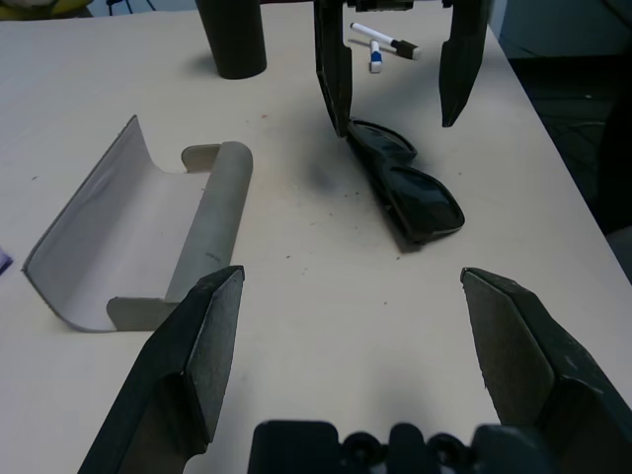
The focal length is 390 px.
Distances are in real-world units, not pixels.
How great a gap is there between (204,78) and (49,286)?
1.093 ft

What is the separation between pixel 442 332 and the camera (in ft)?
0.613

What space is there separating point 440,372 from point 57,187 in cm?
31.9

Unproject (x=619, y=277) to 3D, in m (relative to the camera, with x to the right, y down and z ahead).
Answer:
(0.155, 0.020, 0.196)

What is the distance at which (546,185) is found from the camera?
25.5 cm

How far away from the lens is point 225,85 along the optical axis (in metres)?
0.428

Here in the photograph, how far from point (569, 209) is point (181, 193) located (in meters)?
0.261

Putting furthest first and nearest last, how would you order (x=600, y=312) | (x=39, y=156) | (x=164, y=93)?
(x=164, y=93) → (x=39, y=156) → (x=600, y=312)

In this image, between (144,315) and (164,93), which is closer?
(144,315)

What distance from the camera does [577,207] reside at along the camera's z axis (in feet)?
0.774

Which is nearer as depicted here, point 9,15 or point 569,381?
point 569,381

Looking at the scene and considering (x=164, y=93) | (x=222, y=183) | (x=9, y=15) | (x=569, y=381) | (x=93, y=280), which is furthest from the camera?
(x=9, y=15)

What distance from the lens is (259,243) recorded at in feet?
0.800

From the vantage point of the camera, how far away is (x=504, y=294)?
94 mm

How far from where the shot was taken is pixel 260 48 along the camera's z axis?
431mm

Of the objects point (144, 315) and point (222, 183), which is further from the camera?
point (222, 183)

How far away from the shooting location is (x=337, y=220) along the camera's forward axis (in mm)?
251

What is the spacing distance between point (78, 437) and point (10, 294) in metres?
0.118

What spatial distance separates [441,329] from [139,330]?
6.15 inches

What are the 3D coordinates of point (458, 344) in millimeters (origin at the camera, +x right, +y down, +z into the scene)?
(67, 49, 181)

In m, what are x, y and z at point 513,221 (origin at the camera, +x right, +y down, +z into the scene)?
(0.119, -0.010, 0.235)

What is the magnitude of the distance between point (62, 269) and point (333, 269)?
14.4 centimetres

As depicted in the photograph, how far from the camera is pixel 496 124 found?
0.315 metres
